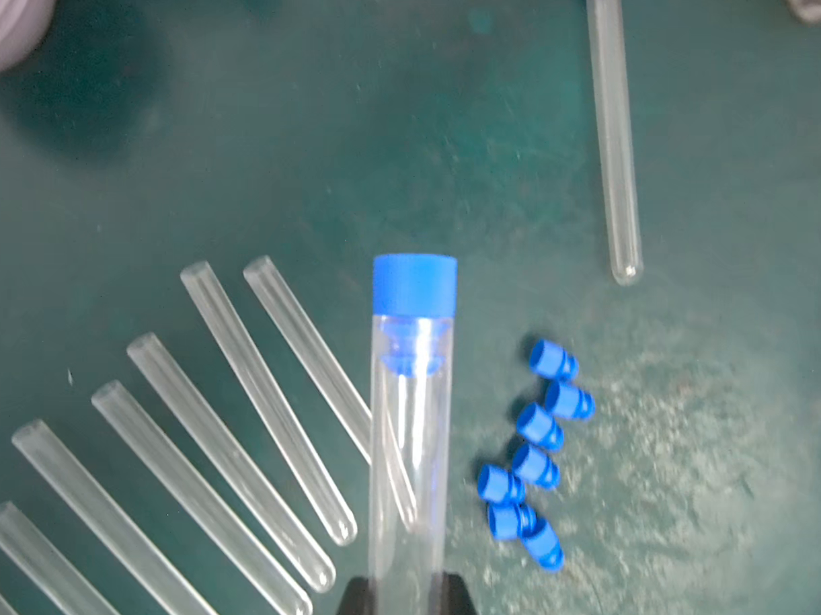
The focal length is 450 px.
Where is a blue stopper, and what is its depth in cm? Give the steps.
Position in the image: (414, 284)
Opposite edges: (373, 286), (456, 286)
Size in pixels = 456 - 373 = 83 px
True size: about 1.5 cm
Distance = focal length * true size / size in pixels = 450 * 1.5 / 83 = 8.1 cm
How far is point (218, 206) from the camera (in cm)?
23.2
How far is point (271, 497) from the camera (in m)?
0.230
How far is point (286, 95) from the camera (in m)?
0.230
